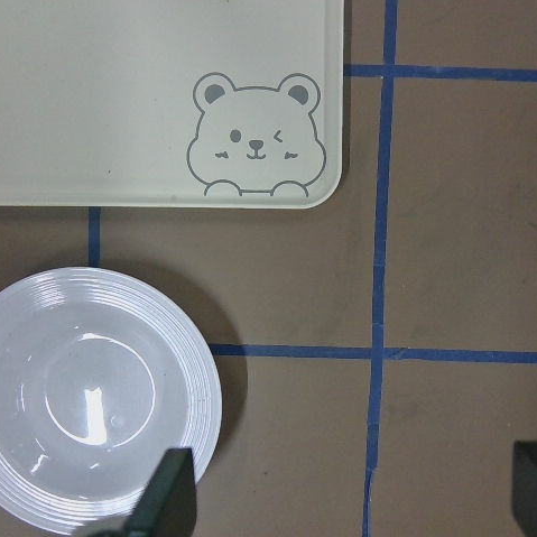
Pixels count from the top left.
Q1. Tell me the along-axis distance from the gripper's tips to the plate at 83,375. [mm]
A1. Roughly 280 millimetres

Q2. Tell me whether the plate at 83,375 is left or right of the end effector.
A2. Left

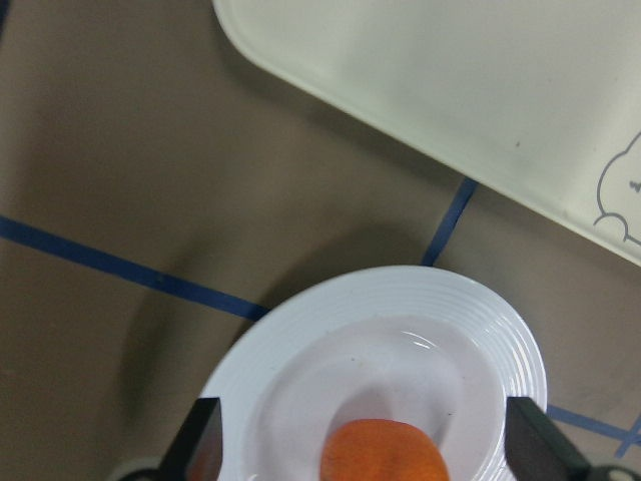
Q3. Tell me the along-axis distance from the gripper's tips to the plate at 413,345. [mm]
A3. Roughly 112 millimetres

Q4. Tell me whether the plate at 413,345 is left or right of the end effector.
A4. Right

